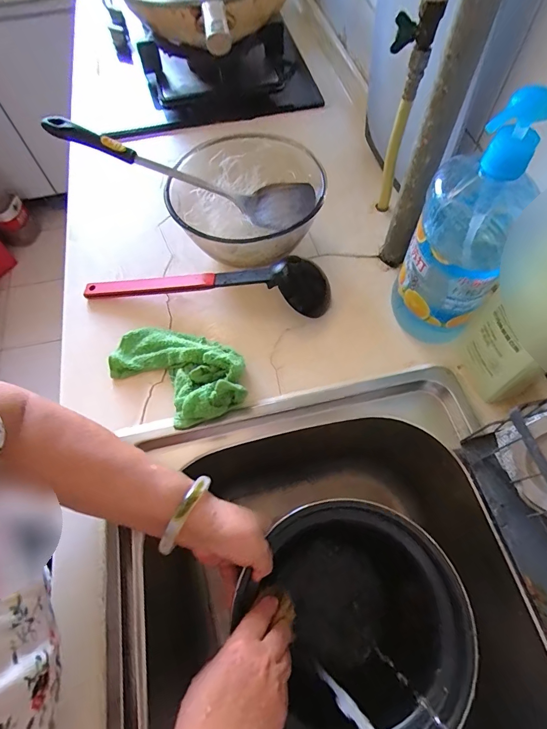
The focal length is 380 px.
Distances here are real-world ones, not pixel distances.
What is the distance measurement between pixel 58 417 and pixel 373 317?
1.274 ft

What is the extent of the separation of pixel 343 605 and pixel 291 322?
0.383 meters

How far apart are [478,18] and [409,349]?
0.321m

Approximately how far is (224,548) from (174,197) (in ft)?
1.606

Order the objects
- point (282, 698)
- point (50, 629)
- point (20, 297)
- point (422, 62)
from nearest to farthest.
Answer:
1. point (50, 629)
2. point (282, 698)
3. point (422, 62)
4. point (20, 297)

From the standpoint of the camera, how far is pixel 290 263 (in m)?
0.483

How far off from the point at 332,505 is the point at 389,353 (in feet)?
0.667

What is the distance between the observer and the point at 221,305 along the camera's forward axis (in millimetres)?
514

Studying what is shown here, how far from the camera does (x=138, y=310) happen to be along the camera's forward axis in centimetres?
51.9

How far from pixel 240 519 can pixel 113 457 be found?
134 mm

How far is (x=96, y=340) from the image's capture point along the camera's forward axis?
0.492m

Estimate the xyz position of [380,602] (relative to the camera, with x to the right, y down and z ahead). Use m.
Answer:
(0.139, 0.310, 0.491)

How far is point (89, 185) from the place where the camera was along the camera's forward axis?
1.778ft

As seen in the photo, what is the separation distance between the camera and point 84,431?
338mm

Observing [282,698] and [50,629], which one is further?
[282,698]

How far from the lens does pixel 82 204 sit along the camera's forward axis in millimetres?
584

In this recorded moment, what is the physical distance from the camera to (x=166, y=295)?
1.688 ft

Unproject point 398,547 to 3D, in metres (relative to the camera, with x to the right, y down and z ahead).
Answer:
(0.170, 0.249, 0.514)

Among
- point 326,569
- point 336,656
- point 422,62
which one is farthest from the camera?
point 326,569

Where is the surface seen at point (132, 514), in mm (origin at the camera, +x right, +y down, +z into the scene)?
(-129, 138, 347)

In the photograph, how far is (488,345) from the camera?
405 mm

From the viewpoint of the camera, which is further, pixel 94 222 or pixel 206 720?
pixel 94 222

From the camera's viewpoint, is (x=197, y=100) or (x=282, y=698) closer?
(x=282, y=698)
